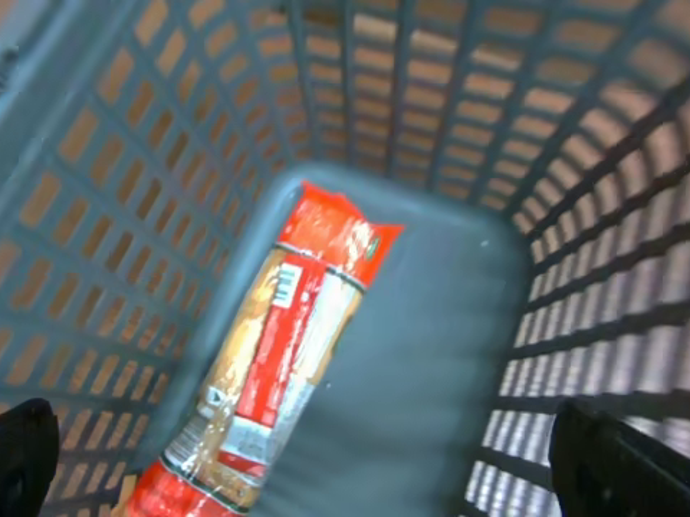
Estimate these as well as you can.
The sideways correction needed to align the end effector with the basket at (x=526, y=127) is 14.2cm right.
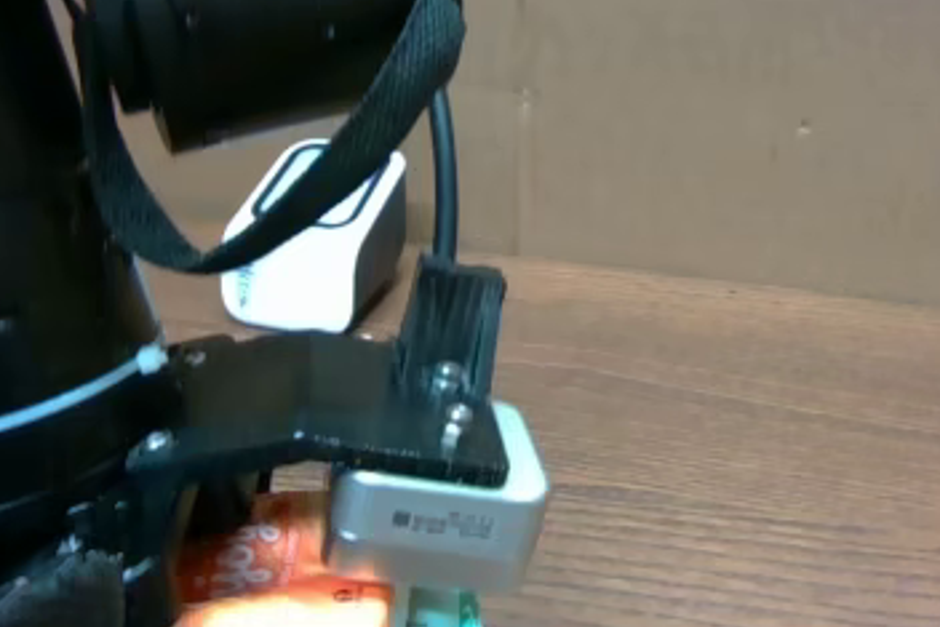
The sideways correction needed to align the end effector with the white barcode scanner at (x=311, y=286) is 13.8cm left.
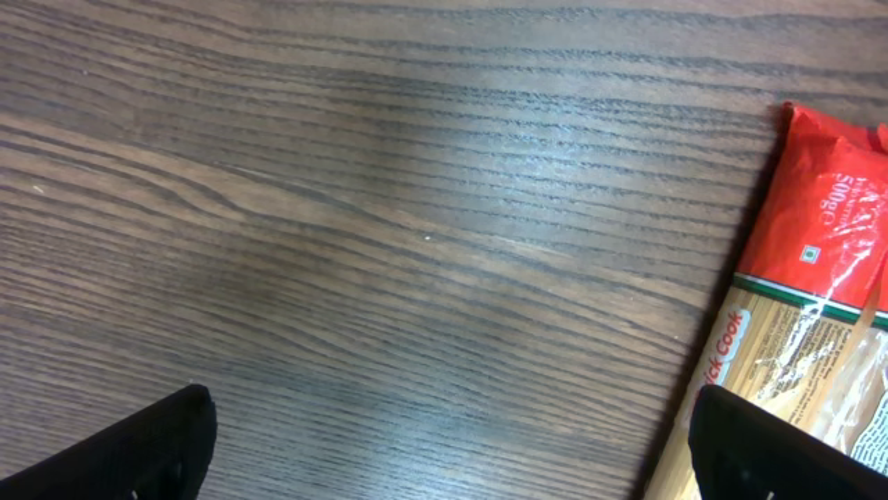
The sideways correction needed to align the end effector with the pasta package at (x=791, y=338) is 12.9cm right.
